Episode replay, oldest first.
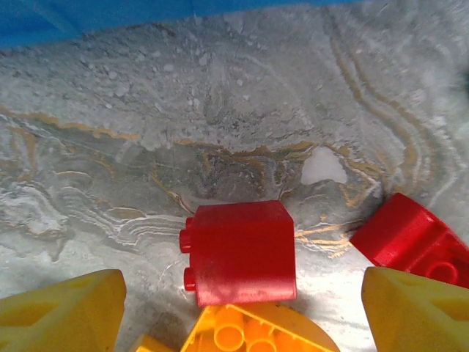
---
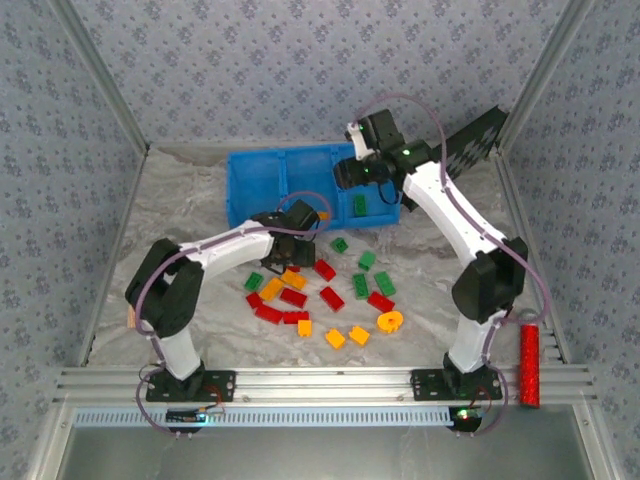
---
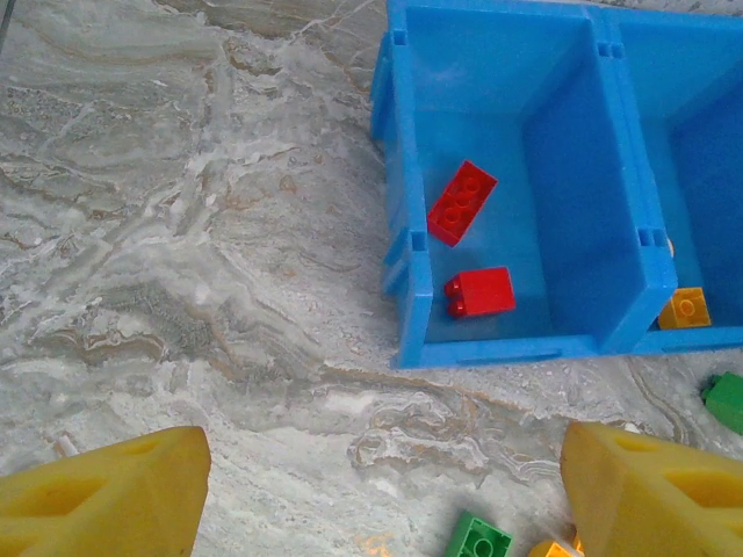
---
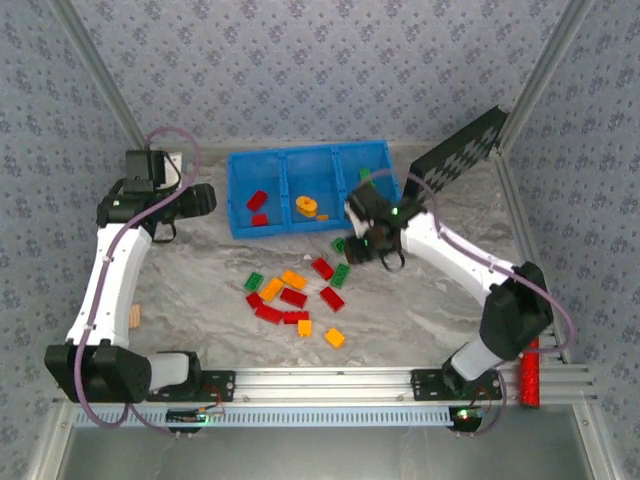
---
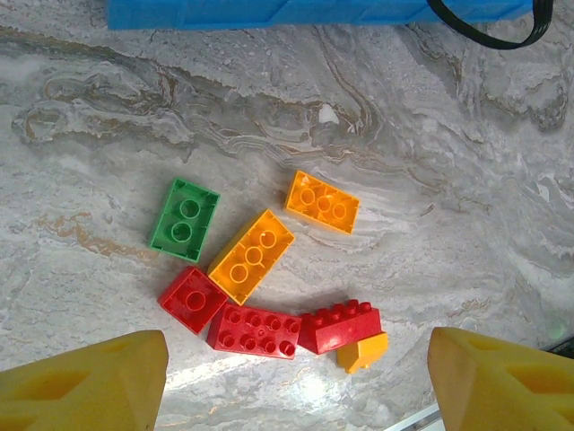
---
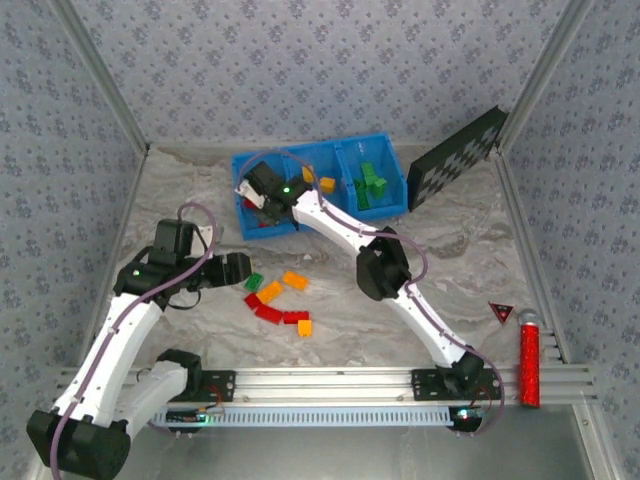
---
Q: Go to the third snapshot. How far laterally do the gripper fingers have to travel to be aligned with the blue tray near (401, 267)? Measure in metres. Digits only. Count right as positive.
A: +0.011
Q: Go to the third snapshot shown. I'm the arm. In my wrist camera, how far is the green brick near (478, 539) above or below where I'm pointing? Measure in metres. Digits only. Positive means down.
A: +0.218
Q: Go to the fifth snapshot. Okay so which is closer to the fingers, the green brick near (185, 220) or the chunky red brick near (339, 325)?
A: green brick
